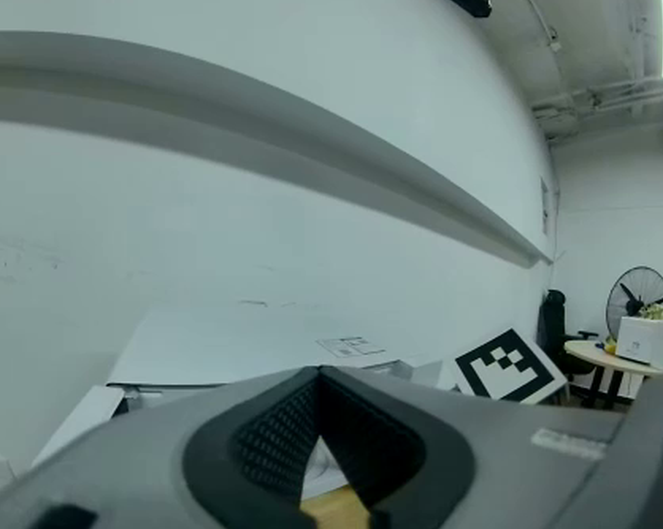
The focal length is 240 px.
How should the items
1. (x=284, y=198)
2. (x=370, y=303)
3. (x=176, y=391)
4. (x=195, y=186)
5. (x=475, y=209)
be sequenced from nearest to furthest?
(x=176, y=391) → (x=195, y=186) → (x=284, y=198) → (x=370, y=303) → (x=475, y=209)

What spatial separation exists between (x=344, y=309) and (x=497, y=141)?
4.358ft

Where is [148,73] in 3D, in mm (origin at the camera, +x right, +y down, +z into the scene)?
(-426, -455, 372)

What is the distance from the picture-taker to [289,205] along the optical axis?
2.211 ft

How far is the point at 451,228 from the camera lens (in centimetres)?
115.6

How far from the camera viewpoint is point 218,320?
0.396 metres

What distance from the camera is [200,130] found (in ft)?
1.702

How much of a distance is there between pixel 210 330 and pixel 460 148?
3.623 feet

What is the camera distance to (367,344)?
1.298 feet

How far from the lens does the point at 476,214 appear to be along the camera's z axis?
1189 mm

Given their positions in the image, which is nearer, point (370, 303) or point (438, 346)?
point (370, 303)

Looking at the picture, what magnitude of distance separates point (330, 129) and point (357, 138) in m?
0.088

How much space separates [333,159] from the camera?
751mm

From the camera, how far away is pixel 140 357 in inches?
7.97

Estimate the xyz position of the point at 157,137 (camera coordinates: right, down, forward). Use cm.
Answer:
(-43.0, -32.0, 46.1)

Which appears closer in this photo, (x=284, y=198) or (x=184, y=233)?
(x=184, y=233)

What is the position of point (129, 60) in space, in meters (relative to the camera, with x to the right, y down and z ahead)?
(-0.444, -0.458, 0.318)

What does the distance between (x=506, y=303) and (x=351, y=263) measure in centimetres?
164.5

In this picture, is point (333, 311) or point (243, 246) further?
point (333, 311)

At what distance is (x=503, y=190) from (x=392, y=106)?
95.8cm

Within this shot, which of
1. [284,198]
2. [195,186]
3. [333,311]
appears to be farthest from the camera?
[333,311]

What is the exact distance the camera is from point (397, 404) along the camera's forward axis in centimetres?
7.6

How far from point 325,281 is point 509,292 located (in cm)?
178.2
